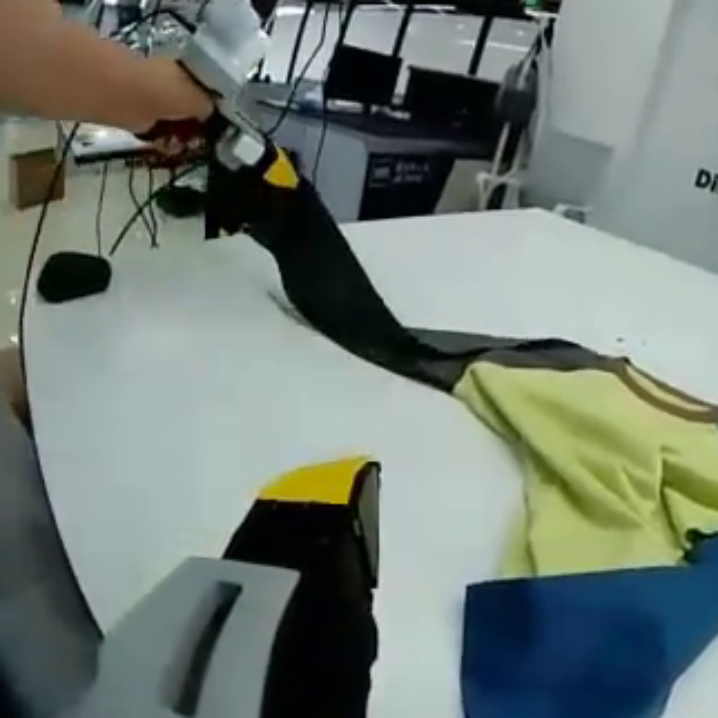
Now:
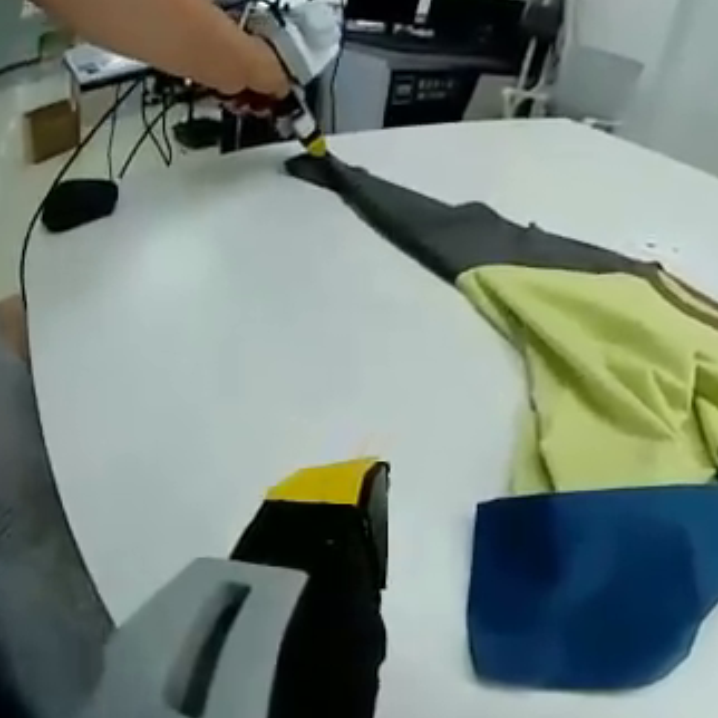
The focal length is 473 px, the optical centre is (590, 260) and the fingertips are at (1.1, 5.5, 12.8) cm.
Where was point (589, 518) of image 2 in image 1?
[569, 597]
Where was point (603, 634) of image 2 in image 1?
[585, 694]
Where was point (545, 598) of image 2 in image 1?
[531, 664]
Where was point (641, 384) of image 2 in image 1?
[611, 478]
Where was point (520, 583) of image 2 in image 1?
[508, 652]
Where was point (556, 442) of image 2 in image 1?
[540, 532]
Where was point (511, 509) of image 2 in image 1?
[499, 590]
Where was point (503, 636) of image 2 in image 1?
[495, 696]
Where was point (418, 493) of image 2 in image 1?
[413, 578]
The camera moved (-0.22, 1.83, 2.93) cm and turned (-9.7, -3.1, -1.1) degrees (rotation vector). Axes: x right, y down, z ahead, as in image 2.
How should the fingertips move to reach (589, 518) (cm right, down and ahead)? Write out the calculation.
In image 1: (569, 597)
Lens distortion: too large to triangulate
Estimated depth ~ 17.8 cm
Right of the camera ~ 0.0 cm
Down from the camera ~ 10.9 cm
Offset = (right, down, depth) - fingertips = (0.0, 10.9, 17.8) - (1.1, 5.5, 12.8) = (-1.1, 5.4, 5.0) cm
Between the fingers? no
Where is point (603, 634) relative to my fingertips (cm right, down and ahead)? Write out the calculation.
In image 1: (585, 694)
Lens distortion: too large to triangulate
Estimated depth ~ 14.4 cm
Right of the camera ~ 0.5 cm
Down from the camera ~ 14.8 cm
Offset = (right, down, depth) - fingertips = (0.5, 14.8, 14.4) - (1.1, 5.5, 12.8) = (-0.6, 9.3, 1.6) cm
Between the fingers? no
